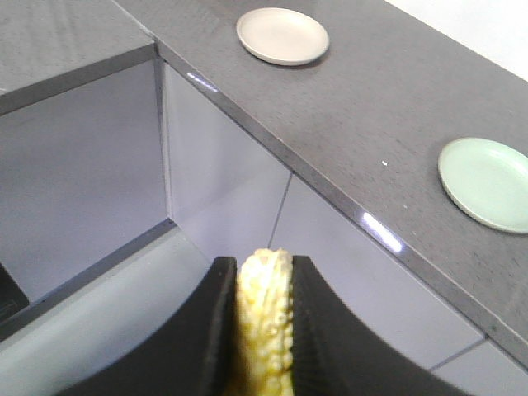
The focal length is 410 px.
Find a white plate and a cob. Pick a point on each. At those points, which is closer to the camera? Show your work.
White plate: pixel (281, 36), depth ≈ 87.5 cm
Cob: pixel (262, 340), depth ≈ 10.3 cm
Comparison: 10.3 < 87.5
Closer to the camera: cob
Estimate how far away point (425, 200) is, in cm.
66.0
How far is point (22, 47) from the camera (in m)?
0.762
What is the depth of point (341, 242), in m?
0.708
